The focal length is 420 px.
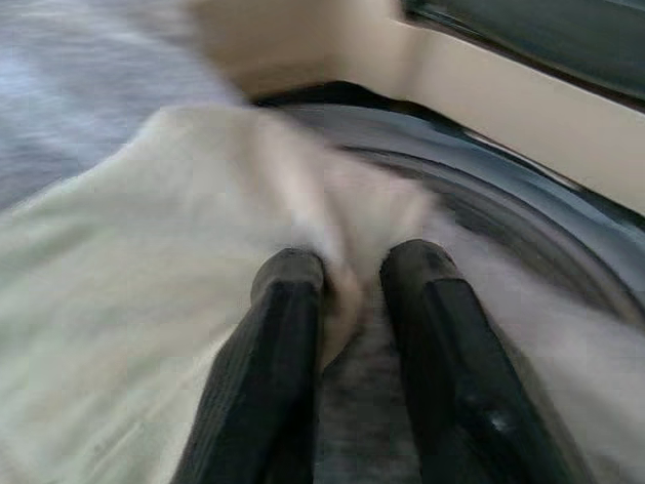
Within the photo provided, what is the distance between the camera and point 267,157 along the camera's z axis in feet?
0.34

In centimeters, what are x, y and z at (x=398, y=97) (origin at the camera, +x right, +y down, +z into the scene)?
(7.8, -15.0, 42.8)

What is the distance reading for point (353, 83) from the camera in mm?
440

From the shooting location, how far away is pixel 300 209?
9.9cm

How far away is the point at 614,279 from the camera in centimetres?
38.8

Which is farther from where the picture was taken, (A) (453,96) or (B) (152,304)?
(A) (453,96)

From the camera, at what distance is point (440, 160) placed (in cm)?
44.5

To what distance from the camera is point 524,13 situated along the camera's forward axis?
0.32 m

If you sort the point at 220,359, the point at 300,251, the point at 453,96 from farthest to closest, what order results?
the point at 453,96 > the point at 300,251 > the point at 220,359

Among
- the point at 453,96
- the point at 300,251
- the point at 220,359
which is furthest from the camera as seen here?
the point at 453,96

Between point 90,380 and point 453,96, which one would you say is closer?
point 90,380

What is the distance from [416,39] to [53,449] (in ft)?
1.30

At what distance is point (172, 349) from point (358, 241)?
4.9cm

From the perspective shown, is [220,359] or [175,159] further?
[175,159]

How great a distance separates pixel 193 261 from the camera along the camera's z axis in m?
0.10

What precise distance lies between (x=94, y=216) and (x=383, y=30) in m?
0.36

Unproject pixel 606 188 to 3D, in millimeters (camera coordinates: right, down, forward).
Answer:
(243, -46, 354)

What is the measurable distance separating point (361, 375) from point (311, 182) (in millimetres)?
47

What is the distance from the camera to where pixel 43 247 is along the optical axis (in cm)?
10.4

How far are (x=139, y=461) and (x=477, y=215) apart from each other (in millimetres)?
422

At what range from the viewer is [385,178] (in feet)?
0.36

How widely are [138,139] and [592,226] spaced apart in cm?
43.1

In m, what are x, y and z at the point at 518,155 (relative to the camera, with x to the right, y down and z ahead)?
(0.190, -0.085, 0.403)
